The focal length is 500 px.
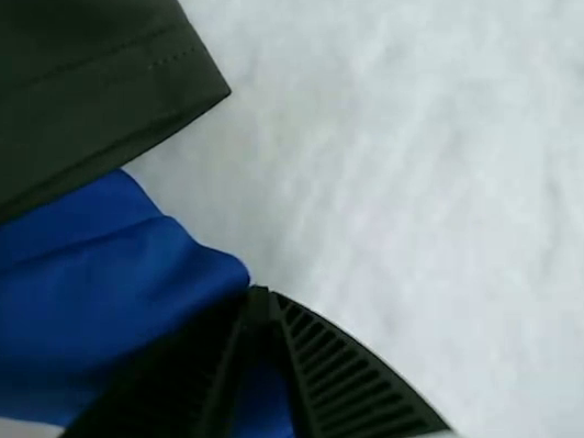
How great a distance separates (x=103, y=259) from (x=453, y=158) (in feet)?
0.278

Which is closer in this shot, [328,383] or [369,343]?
[328,383]

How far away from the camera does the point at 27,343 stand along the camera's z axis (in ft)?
0.315

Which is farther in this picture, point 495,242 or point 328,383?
point 495,242

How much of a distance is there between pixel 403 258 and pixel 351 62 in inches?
1.98

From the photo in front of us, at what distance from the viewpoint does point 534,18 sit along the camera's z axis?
0.119 meters

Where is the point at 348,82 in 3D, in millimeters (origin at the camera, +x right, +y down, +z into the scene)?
(14, -33, 121)

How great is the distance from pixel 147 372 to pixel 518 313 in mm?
93

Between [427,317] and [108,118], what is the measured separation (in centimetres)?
9.1

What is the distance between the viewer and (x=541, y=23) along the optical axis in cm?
11.9

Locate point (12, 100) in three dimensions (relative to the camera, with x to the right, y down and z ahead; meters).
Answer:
(-0.054, -0.023, 0.096)

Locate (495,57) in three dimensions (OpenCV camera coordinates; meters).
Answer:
(0.048, -0.038, 0.120)

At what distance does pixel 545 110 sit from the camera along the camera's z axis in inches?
4.80

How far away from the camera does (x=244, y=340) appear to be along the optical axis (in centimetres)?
11.3

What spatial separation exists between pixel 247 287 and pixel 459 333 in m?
0.057

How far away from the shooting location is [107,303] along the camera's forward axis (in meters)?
0.104

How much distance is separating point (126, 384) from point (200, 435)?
0.018 metres

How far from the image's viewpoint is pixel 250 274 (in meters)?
0.127

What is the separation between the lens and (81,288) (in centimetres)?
10.2

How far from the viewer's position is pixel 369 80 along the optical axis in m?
0.121

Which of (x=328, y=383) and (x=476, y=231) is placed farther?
(x=476, y=231)
